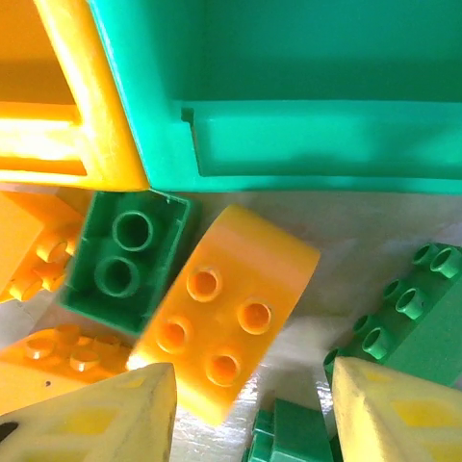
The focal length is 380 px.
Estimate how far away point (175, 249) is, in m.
0.120
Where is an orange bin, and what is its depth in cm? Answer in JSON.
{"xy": [82, 115], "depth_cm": 9.3}
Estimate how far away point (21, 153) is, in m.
0.107
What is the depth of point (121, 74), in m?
0.081
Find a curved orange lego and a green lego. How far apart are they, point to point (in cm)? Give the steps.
Curved orange lego: pixel (225, 308), depth: about 10.3 cm
Green lego: pixel (288, 433), depth: about 12.2 cm
Offset in the image plane: about 4.9 cm
Depth offset = 12.2 - 10.3 = 1.9 cm
Distance = sqrt(offset in the image plane^2 + depth offset^2) = sqrt(4.9^2 + 1.9^2) = 5.3 cm
